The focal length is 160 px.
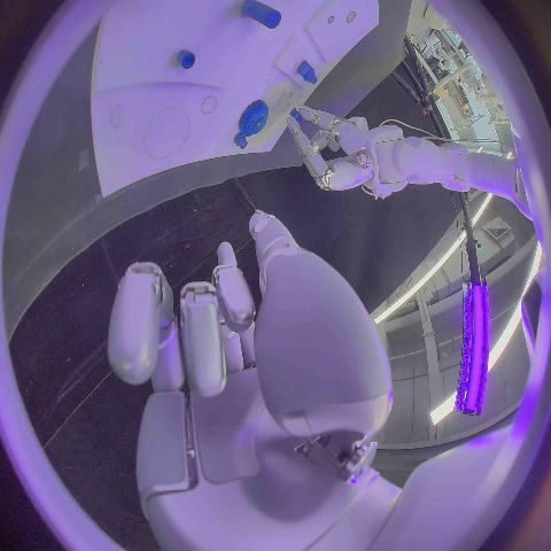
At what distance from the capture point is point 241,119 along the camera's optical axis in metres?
0.211

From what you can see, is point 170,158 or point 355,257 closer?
point 170,158

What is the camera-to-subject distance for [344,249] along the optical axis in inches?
33.43

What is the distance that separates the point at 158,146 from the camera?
14.2 centimetres

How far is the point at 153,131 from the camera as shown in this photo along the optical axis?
12.0cm

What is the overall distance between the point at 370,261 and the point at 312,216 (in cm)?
41.5

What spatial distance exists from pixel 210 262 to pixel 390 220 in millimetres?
1011

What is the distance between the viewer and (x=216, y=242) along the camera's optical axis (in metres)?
0.786

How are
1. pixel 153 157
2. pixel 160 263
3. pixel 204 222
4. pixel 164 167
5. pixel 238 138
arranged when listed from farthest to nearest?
1. pixel 204 222
2. pixel 160 263
3. pixel 238 138
4. pixel 164 167
5. pixel 153 157

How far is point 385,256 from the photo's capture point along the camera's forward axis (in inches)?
30.81

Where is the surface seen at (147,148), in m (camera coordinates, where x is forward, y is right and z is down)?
(0.131, -0.151, -0.125)

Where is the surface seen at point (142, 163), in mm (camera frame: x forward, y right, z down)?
(140, -165, -115)

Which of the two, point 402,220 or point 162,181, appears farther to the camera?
point 402,220

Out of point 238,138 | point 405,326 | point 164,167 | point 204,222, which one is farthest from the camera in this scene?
point 405,326

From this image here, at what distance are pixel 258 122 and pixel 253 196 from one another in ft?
2.260

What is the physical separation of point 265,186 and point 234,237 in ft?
0.968

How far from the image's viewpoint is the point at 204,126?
17.5cm

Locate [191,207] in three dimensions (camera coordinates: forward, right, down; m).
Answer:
(0.763, -0.438, -0.300)

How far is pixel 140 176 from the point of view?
0.151 meters

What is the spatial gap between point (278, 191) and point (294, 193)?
9.2 centimetres

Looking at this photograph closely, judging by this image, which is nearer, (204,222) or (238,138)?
(238,138)

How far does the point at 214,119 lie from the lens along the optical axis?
17.7cm
